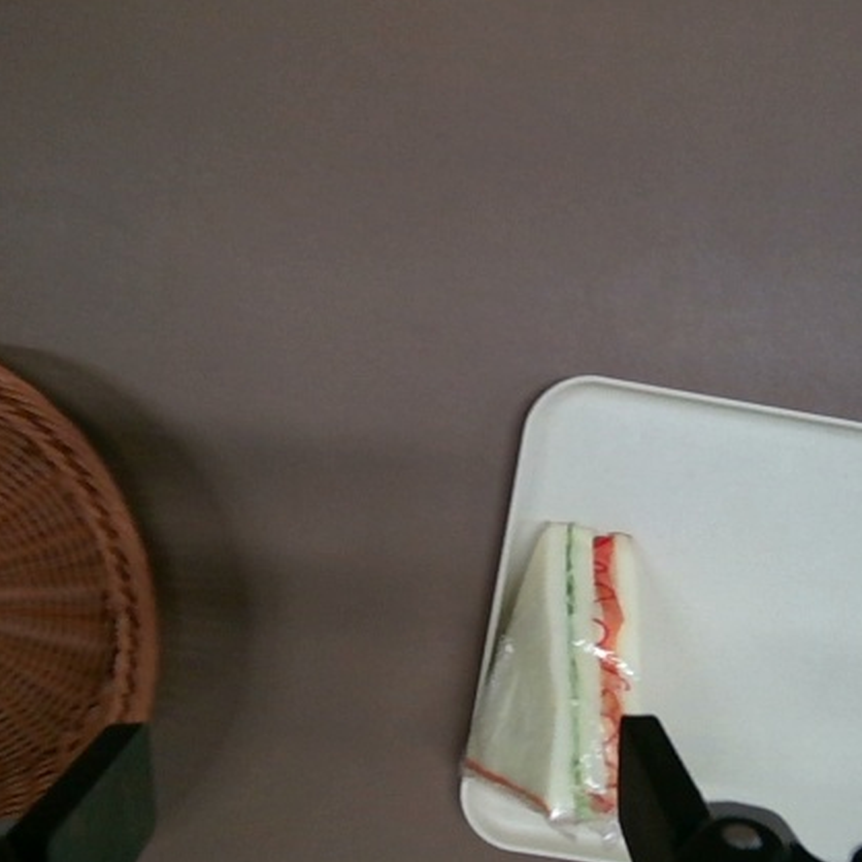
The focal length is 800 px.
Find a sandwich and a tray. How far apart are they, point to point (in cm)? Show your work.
Sandwich: at (559, 673), depth ≈ 36.9 cm
Tray: at (856, 642), depth ≈ 43.5 cm
Difference across the image ≈ 16.8 cm
Depth difference = 43.5 - 36.9 = 6.6 cm
Straight-line distance = sqrt(difference across the image^2 + depth difference^2) = sqrt(16.8^2 + 6.6^2) = 18.0 cm
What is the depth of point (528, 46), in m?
0.399
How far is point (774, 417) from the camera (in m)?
0.420
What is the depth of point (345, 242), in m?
0.411
